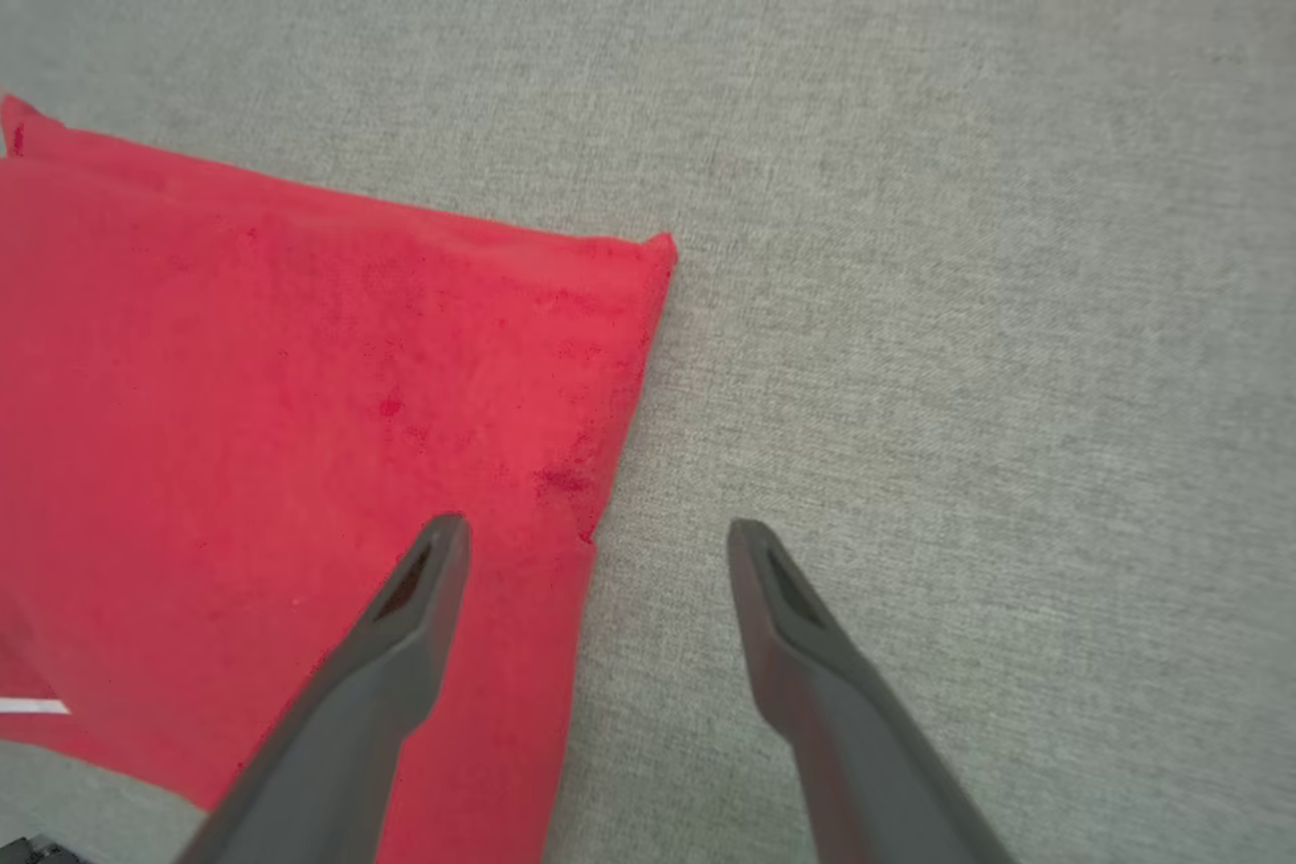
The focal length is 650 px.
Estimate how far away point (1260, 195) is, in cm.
13.9
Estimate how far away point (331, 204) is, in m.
0.176
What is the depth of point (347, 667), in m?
0.074
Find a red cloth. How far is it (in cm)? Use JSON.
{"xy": [224, 365], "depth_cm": 15.7}
